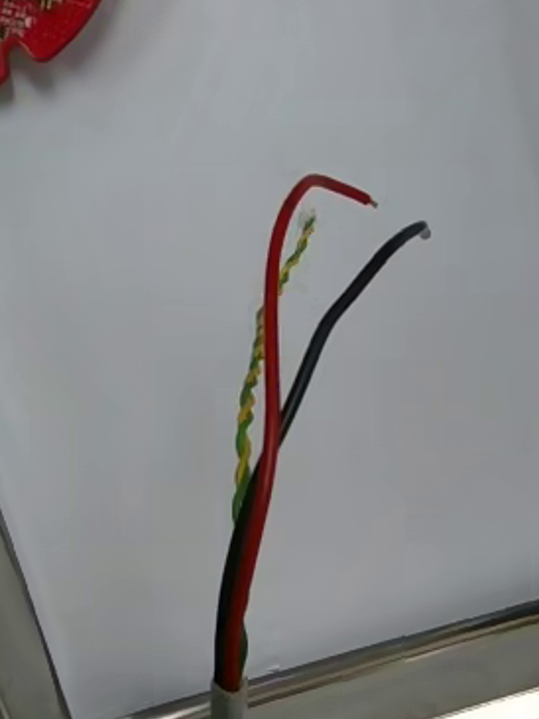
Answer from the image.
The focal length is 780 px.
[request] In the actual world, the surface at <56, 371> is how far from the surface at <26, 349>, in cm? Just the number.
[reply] 1.1
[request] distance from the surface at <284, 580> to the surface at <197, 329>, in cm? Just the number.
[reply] 8.6
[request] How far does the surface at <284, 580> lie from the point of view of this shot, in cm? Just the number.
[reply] 25.0
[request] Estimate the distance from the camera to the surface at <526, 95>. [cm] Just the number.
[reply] 23.9
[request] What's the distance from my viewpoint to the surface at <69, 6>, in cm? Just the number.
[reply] 21.5
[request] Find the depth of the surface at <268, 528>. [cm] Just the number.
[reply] 24.7
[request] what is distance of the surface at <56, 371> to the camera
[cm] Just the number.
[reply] 23.8
